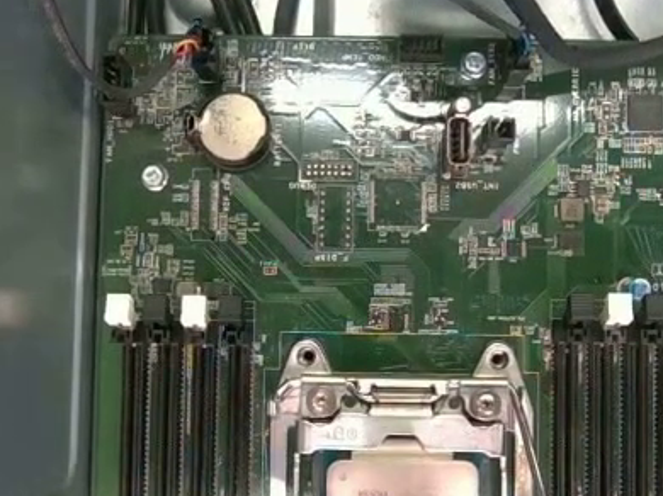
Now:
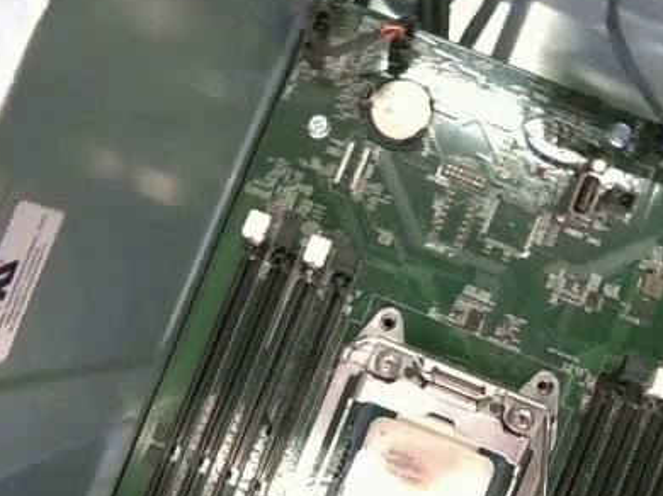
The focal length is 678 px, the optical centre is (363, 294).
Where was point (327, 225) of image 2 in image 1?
[203, 278]
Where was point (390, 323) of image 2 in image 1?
[309, 356]
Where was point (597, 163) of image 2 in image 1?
[460, 103]
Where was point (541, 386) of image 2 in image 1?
[495, 361]
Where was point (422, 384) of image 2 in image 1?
[366, 409]
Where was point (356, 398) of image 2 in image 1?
[301, 451]
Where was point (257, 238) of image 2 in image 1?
[126, 323]
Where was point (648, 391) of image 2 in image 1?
[607, 323]
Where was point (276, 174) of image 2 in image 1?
[129, 245]
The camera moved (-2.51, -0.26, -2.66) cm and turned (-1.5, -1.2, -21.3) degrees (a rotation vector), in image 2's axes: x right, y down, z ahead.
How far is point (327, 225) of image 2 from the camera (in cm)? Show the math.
Match in image 1: (203, 278)
Lens distortion: small
With the camera's turn undone = (203, 278) rotated by (1.5, 1.2, 21.3) degrees = (237, 206)
Parallax in x = 237 - 327 = -90 px
Pixels from centre = 237 - 363 = -126 px
Depth = (focal length × move right - pixels from centre × move ahead) / parallax = (678 × (-2.51) - (-126) × (-2.66)) / (-90) = (-1701.78 - 335.16) / (-90) = -2036.94 / (-90) = 22.6 cm
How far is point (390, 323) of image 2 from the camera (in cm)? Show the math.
Match in image 1: (309, 356)
Lens distortion: small
With the camera's turn undone = (309, 356) rotated by (1.5, 1.2, 21.3) degrees = (308, 317)
Parallax in x = 308 - 390 = -82 px
Pixels from centre = 308 - 363 = -55 px
Depth = (focal length × move right - pixels from centre × move ahead) / parallax = (678 × (-2.51) - (-55) × (-2.66)) / (-82) = (-1701.78 - 146.3) / (-82) = -1848.08 / (-82) = 22.5 cm
